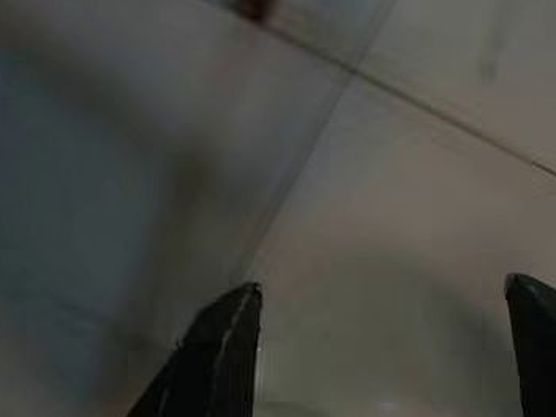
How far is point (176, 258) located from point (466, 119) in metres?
0.373

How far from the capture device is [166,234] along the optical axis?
2.616 ft

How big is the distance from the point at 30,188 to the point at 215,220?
0.255 metres

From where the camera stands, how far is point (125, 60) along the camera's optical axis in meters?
0.839

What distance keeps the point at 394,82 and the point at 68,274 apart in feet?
1.511

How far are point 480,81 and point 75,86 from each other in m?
0.502

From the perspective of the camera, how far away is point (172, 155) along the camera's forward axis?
2.640ft

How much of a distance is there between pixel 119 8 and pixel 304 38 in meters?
0.248

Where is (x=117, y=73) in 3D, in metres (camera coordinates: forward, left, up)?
(0.841, 0.196, 0.167)

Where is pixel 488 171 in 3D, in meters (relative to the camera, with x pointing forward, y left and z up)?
(0.711, -0.235, 0.041)

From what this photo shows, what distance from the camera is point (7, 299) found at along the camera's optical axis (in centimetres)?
85.2

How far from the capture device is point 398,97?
0.735 metres

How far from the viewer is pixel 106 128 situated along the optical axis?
33.04 inches

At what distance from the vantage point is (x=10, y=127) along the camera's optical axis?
870 millimetres

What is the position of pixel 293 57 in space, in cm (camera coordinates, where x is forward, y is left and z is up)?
(76.4, -2.0, 17.4)

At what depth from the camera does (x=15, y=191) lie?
861 millimetres

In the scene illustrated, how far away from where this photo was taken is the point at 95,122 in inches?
33.27

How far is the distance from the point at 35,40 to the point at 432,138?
522 mm
